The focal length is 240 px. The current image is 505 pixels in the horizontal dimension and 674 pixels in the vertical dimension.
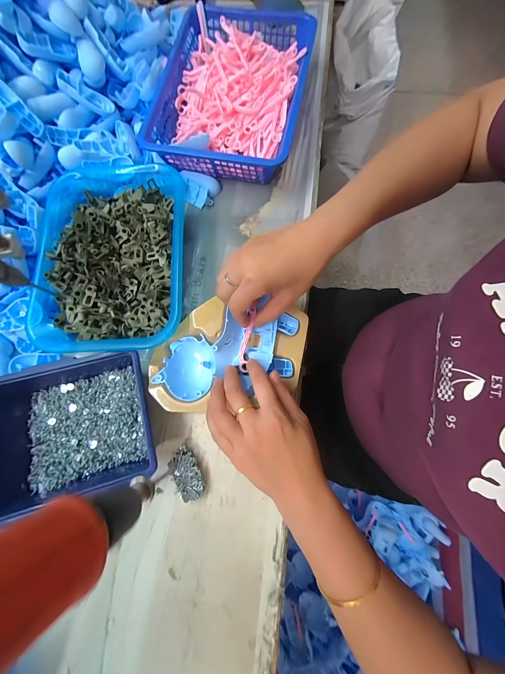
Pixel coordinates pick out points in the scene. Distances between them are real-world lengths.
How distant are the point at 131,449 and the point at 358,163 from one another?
1.335m

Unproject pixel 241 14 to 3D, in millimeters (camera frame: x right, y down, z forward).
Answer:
(-17, -516, 377)

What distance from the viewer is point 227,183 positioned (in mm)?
384

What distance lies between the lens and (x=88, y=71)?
336 mm

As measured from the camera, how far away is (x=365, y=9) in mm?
760

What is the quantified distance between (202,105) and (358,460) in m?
0.629

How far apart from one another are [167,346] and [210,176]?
0.924ft

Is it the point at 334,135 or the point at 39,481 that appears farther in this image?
the point at 334,135

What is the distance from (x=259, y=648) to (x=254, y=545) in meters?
0.089

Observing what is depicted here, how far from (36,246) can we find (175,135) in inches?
10.76

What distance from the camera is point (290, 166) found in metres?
0.377

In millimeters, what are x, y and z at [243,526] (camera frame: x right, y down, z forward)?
(-10, 227, 283)

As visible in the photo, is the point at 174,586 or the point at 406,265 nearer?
the point at 174,586

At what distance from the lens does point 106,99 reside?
0.355 metres

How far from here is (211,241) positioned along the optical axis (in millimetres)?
357

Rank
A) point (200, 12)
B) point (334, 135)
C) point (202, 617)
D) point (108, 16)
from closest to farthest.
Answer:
point (202, 617) → point (108, 16) → point (200, 12) → point (334, 135)

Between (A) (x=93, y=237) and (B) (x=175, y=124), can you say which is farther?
(B) (x=175, y=124)

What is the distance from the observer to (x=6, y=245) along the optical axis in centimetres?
14.1

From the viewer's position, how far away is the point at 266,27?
1.258ft

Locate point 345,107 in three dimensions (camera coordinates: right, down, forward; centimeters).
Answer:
(31.3, -77.0, 79.0)

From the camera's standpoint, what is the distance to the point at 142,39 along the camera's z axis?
355mm

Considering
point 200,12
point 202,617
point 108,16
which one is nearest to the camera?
point 202,617

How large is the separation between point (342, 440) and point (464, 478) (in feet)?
0.861
